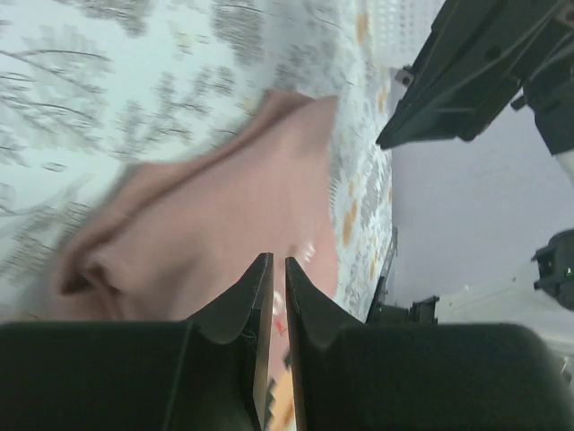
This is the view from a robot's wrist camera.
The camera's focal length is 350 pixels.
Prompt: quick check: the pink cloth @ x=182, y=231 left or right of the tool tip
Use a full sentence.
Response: Relative to my fingers, the pink cloth is on my left.

